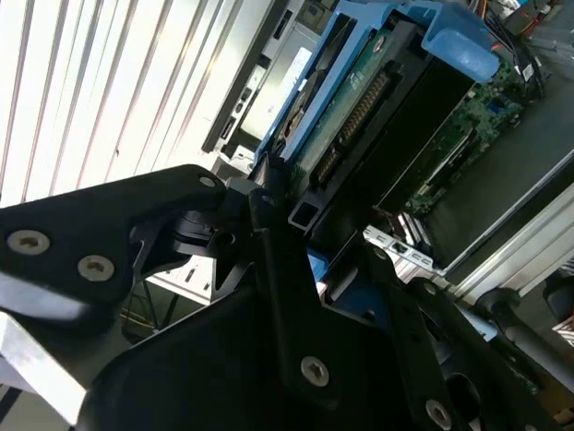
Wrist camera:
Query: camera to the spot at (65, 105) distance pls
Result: The camera is 54.1 cm from the spot at (65, 105).
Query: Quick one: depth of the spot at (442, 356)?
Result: Close to 10.3 cm.
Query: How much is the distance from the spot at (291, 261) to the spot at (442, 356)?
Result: Roughly 5.3 cm.
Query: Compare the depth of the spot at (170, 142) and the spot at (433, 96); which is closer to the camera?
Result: The spot at (433, 96), it seems.
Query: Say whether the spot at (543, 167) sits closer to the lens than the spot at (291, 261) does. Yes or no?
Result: no
